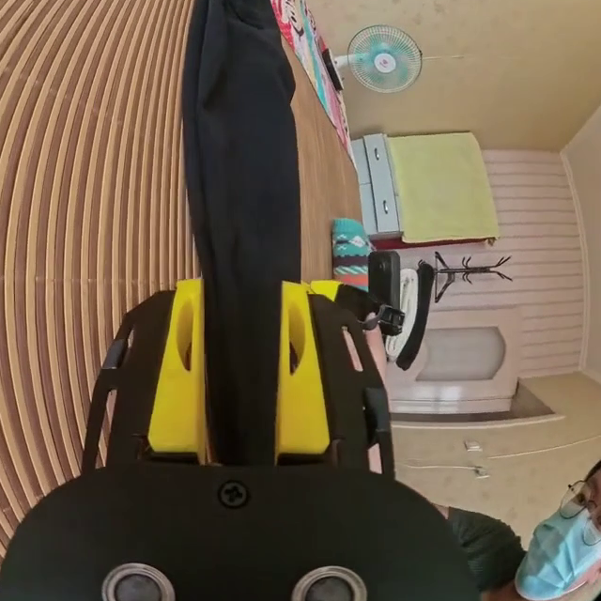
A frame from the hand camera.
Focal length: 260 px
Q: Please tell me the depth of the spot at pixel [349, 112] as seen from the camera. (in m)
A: 1.87 meters
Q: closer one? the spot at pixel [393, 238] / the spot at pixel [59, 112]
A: the spot at pixel [59, 112]
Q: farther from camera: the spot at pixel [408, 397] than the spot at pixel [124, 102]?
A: yes
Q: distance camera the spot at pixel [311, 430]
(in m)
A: 0.07 meters
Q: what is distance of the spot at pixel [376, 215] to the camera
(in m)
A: 2.23 meters
